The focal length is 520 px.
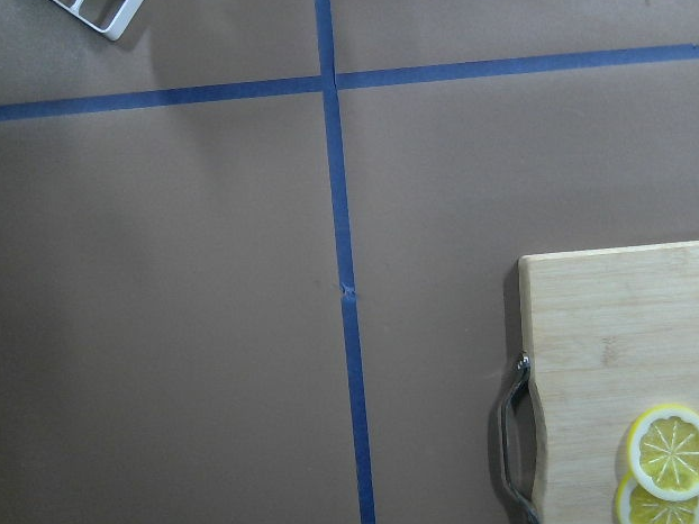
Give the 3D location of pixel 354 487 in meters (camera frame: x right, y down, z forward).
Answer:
(0.003, 0.152, 0.350)

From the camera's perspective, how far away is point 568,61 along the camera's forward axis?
33.6 centimetres

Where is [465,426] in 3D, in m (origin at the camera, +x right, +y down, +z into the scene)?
(0.078, 0.110, 0.348)

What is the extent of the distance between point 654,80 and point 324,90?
0.697 ft

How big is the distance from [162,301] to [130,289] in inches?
0.87

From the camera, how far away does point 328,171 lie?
34.0cm

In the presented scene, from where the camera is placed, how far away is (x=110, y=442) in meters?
0.349

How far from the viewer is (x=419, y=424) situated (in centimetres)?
34.8

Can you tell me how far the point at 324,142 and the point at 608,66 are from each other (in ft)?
0.619

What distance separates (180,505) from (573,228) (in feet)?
1.050

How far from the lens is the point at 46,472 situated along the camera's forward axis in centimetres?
35.0

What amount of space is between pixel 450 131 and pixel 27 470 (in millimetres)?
362

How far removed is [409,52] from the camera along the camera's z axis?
336 millimetres

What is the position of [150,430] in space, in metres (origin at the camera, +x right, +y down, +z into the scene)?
(-0.134, 0.113, 0.349)

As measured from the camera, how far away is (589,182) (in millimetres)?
340

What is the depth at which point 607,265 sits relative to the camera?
32.7cm

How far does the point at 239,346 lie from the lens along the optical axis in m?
0.346

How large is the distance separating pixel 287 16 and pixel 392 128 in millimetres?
98
